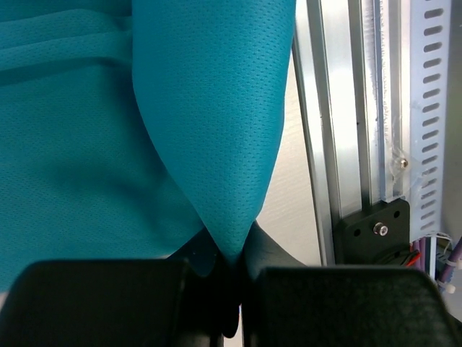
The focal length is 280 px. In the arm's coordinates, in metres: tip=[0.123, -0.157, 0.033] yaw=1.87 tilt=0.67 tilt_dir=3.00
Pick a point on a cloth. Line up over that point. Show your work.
Cloth: at (216, 145)
Where the gripper would land: (216, 191)
Offset right in the picture ≈ -0.018 m
Offset up in the picture ≈ 0.043 m
Picture right, in the arm's axes = (cos(yaw), sin(yaw)) = (cos(1.87), sin(1.87)) = (-0.295, 0.956)
Picture up, in the arm's axes = (-sin(yaw), cos(yaw)) = (-0.956, -0.295)
Move = offset right * picture right + offset up * picture up = -0.018 * (-0.295, 0.956) + 0.043 * (-0.956, -0.295) = (-0.036, -0.030) m
Target = tip + move = (0.123, -0.157) + (-0.036, -0.030) = (0.087, -0.187) m
Distance to move = sqrt((-0.036)^2 + (-0.030)^2) = 0.047 m
Lined up before moving (within 0.02 m)? 0.047 >= 0.02, so no
